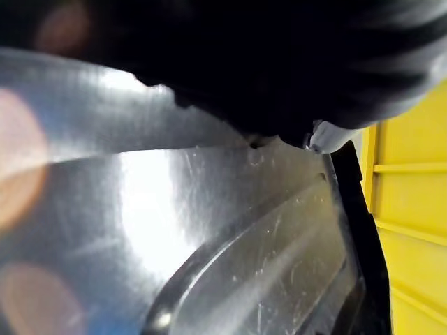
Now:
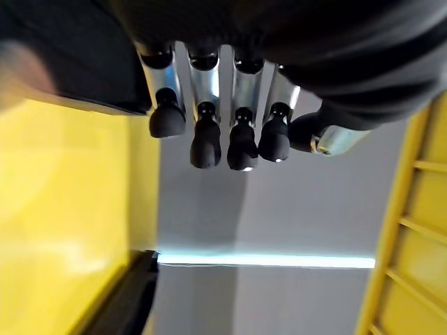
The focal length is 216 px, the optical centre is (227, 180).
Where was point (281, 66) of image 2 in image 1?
on the gripper
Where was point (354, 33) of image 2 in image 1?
on the gripper
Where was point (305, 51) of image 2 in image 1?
on the gripper
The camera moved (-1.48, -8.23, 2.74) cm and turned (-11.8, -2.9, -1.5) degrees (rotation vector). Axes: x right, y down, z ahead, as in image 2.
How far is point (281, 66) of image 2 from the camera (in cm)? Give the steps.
In image 1: it moves with the camera, so can't triangulate
Depth: about 6.4 cm
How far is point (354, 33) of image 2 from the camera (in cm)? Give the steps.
In image 1: it moves with the camera, so can't triangulate
Depth: about 4.1 cm
